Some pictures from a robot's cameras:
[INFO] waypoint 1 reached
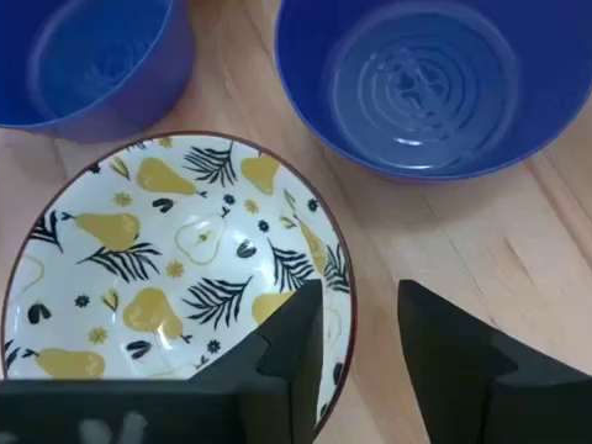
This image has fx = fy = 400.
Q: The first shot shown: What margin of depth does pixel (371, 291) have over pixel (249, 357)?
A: Around 4.2 in
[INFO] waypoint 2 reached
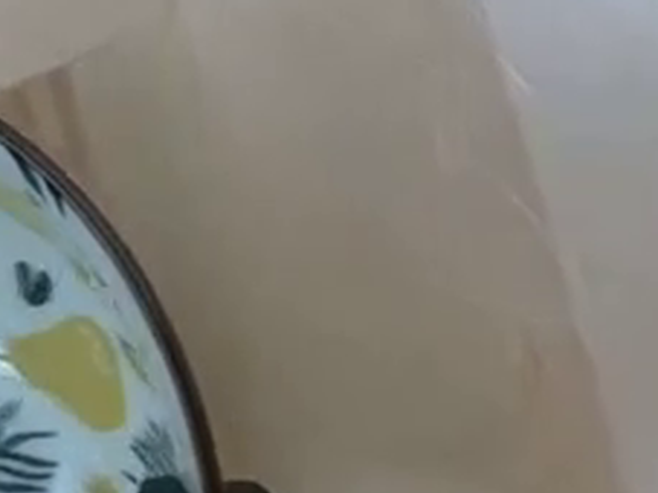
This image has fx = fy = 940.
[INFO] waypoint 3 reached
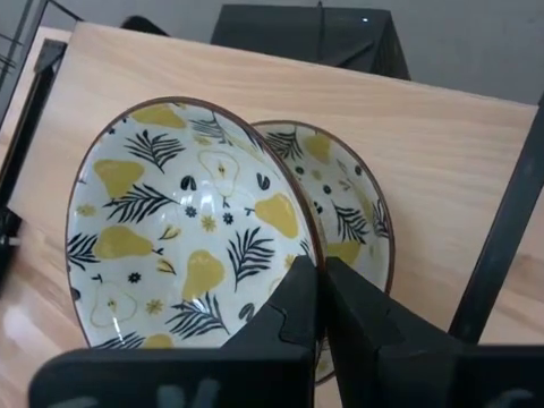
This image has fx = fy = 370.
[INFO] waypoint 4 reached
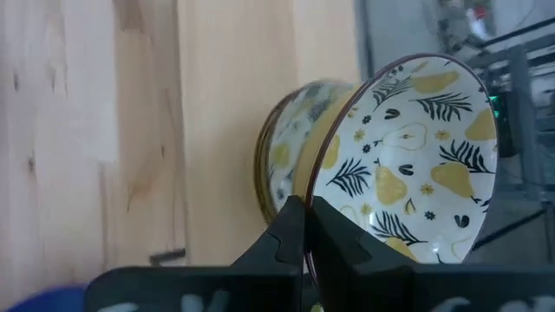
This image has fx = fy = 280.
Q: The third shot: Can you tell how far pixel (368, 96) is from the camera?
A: Around 8.3 in
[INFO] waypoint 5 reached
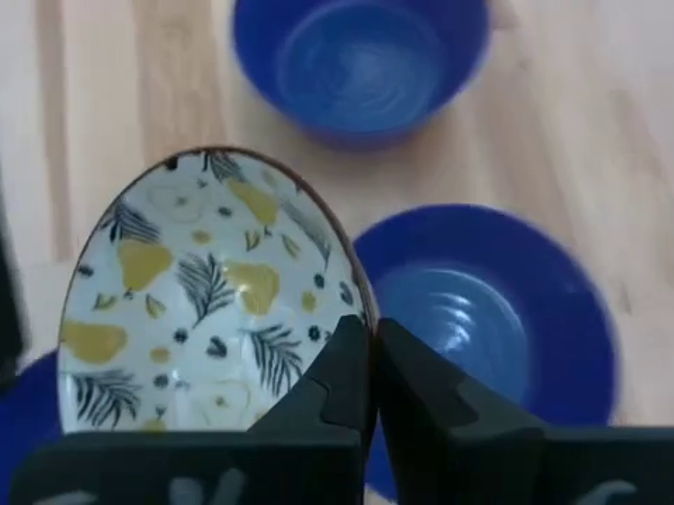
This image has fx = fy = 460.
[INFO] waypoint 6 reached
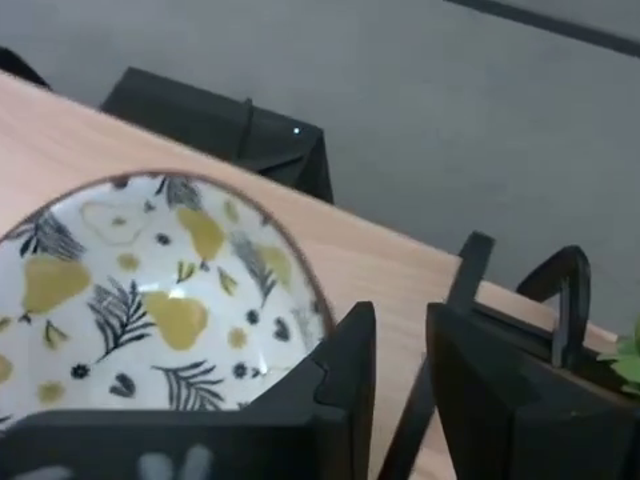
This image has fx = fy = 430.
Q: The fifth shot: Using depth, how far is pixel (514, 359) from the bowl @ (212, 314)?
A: Around 5.7 in
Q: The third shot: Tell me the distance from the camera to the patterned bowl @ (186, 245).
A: Around 5.9 in
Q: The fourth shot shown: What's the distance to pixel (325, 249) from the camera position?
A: Around 3.0 in
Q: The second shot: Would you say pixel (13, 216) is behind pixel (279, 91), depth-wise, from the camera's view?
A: No
